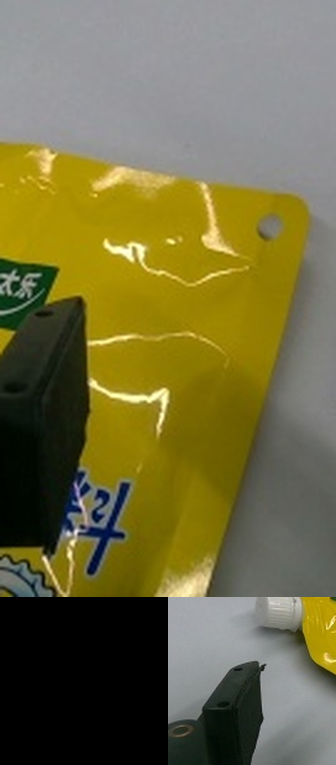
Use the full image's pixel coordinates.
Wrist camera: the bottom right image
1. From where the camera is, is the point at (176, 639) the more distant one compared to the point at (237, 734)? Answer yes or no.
yes
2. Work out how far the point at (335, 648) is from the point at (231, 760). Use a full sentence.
The Euclidean distance from the point at (335, 648) to the point at (231, 760) measures 0.097m.
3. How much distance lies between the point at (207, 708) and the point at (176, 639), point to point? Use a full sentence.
The point at (207, 708) and the point at (176, 639) are 0.087m apart.
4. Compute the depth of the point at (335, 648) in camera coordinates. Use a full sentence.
The point at (335, 648) is at a depth of 0.149m.
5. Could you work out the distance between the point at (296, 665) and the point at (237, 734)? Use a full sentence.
The distance separating the point at (296, 665) and the point at (237, 734) is roughly 0.087m.
